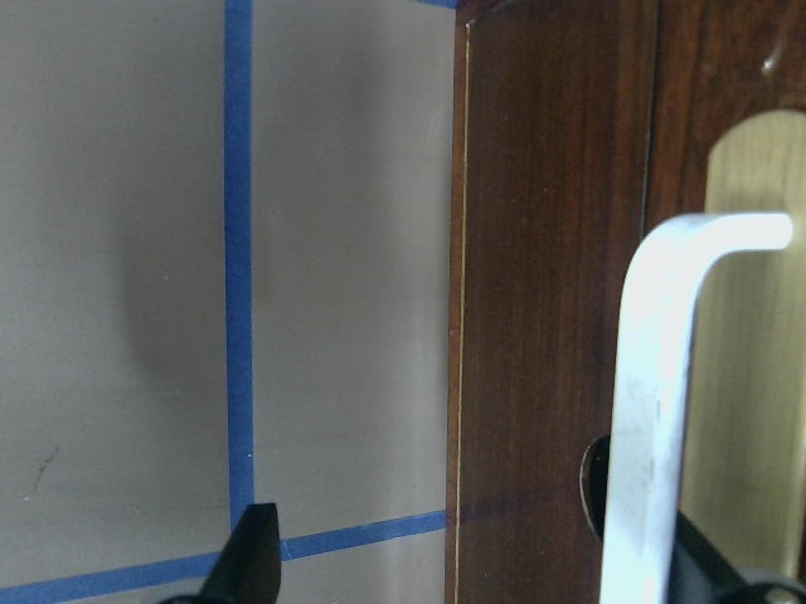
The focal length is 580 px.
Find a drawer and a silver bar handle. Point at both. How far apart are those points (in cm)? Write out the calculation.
Drawer: at (743, 76), depth: about 13.2 cm
Silver bar handle: at (649, 403), depth: about 11.5 cm
Gap across the image: about 7.7 cm
Depth gap = 13.2 - 11.5 = 1.7 cm
Distance = sqrt(gap across the image^2 + depth gap^2) = sqrt(7.7^2 + 1.7^2) = 7.9 cm
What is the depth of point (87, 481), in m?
0.222
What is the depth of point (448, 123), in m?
0.260
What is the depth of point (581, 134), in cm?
18.3
